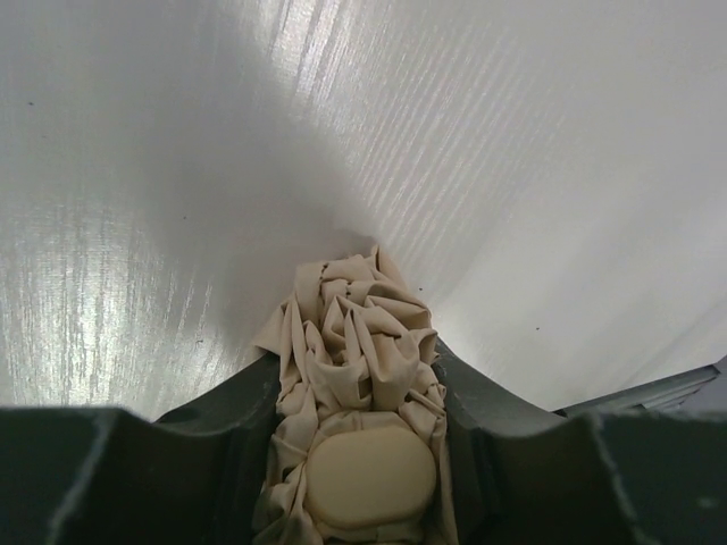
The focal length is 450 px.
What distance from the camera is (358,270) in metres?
0.119

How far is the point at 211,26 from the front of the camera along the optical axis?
0.262 feet

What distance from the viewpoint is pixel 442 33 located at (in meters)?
0.100

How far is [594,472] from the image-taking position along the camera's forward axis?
0.113 ft

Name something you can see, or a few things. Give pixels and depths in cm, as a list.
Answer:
- desk [534,170]: 14.7 cm
- umbrella [352,312]: 10.6 cm

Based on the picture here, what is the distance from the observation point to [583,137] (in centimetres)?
14.6

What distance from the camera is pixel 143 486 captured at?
0.138ft

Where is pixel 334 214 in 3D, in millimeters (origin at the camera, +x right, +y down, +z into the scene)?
(-8, -16, 123)

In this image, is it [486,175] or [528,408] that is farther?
[486,175]

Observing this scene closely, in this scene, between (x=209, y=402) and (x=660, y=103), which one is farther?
(x=660, y=103)

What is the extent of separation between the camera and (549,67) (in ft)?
0.393

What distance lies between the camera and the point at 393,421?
0.301 ft

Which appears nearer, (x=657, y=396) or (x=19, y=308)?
(x=19, y=308)

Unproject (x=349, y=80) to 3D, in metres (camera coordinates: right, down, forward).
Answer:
(-0.003, -0.043, 0.098)

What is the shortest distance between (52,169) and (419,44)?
80 millimetres

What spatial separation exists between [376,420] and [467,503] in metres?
0.029

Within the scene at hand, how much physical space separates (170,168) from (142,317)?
4.5 cm

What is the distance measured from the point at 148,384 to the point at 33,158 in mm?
78
